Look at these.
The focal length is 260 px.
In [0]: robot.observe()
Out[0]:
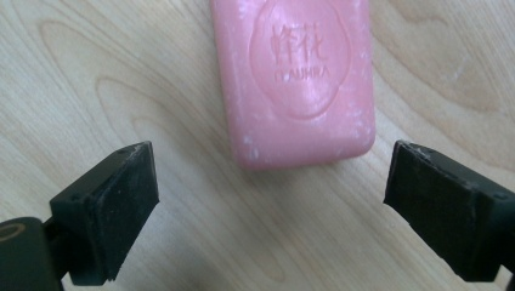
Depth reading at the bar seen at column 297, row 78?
8.1 cm
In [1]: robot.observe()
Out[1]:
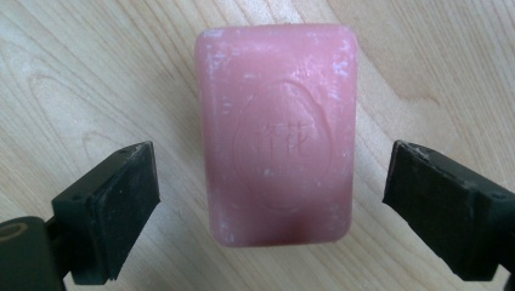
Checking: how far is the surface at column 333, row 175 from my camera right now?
8.4 cm
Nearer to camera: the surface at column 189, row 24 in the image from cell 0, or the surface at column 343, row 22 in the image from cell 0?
The surface at column 343, row 22 in the image from cell 0
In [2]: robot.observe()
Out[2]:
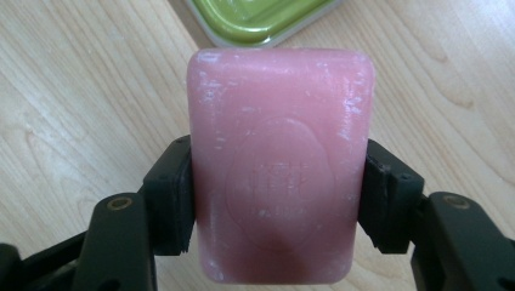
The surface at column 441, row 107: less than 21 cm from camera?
Yes
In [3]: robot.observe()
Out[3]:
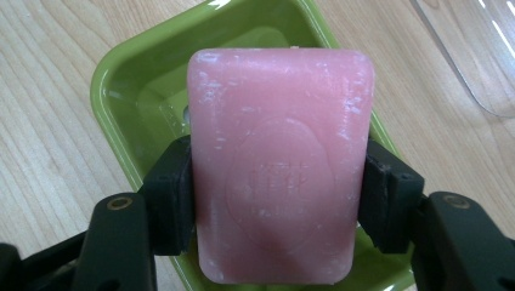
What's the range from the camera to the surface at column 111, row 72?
9.3 cm
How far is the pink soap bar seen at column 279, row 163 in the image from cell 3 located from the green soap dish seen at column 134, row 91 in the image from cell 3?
6.8 cm
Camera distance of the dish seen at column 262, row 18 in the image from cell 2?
10.8 cm
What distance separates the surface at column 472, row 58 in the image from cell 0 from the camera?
11.6 cm
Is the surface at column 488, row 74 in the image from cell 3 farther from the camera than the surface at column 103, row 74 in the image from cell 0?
Yes
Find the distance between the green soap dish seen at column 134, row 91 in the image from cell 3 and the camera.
10.3 cm
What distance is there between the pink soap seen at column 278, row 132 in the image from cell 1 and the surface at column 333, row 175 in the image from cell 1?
2.3 cm
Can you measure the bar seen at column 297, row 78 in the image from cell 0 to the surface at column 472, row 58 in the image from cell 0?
9.3 cm
